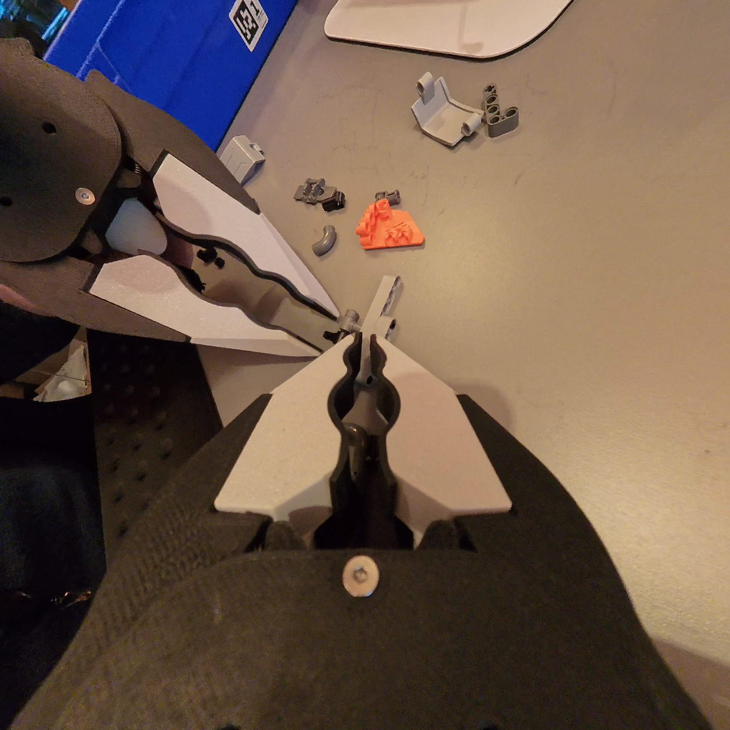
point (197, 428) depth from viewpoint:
0.193 metres
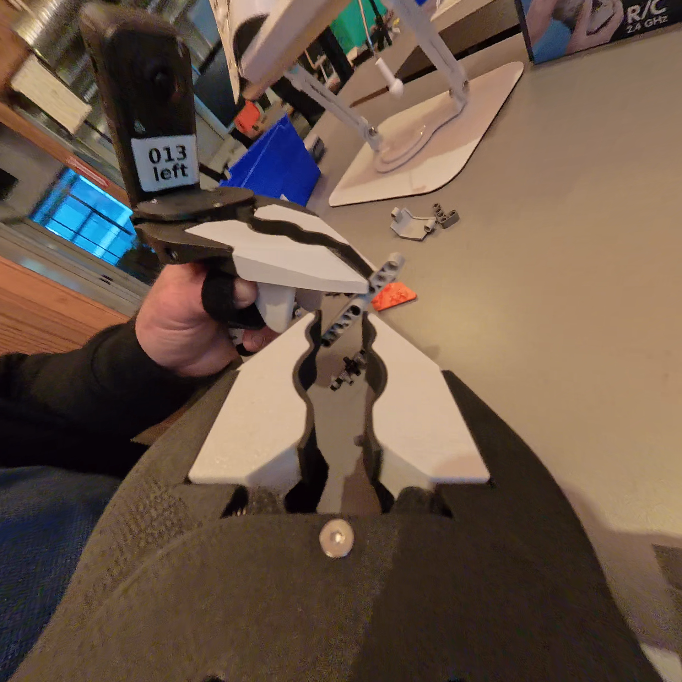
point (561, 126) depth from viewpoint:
0.222 metres
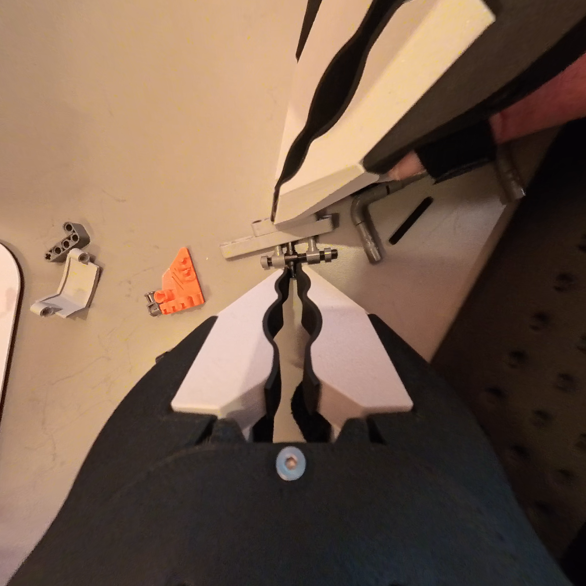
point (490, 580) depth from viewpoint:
0.036 metres
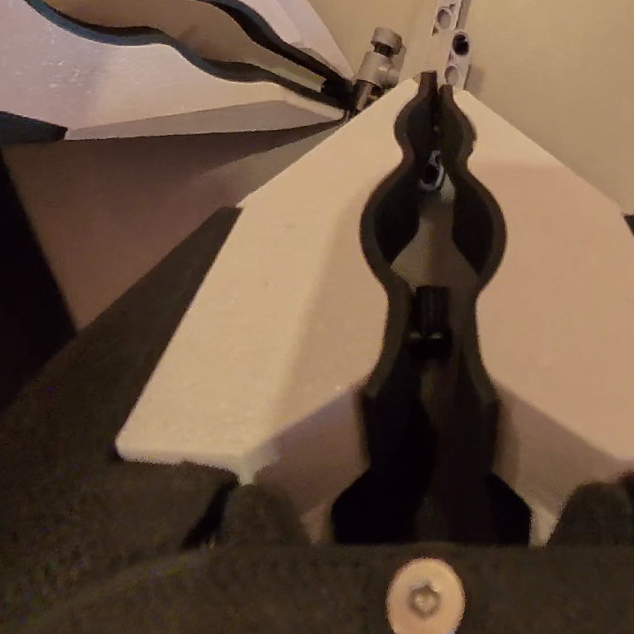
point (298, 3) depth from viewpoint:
0.143 metres
